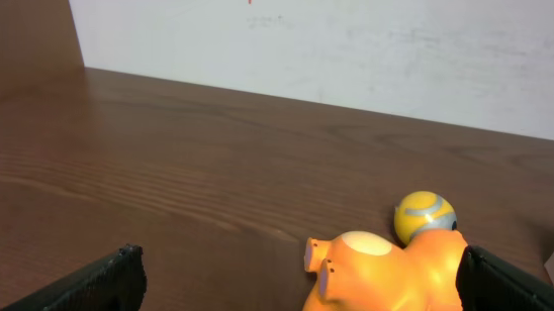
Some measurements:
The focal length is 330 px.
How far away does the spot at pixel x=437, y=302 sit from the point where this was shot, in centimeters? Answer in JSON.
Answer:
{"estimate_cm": 23.2}
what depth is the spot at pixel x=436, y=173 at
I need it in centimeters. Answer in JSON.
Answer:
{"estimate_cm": 44.3}
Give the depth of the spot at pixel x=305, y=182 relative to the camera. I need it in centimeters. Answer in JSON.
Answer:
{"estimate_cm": 40.9}
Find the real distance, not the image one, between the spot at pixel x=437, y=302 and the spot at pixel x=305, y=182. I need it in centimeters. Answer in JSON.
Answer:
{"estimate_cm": 20.8}
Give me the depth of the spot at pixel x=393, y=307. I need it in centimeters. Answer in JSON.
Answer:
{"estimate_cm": 21.9}
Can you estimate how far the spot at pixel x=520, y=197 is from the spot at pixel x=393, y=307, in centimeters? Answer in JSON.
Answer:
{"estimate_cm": 30.8}
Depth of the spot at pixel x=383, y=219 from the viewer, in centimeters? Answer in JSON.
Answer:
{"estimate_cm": 35.9}
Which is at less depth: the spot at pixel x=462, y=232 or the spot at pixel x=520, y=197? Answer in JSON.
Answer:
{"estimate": "spot at pixel x=462, y=232"}
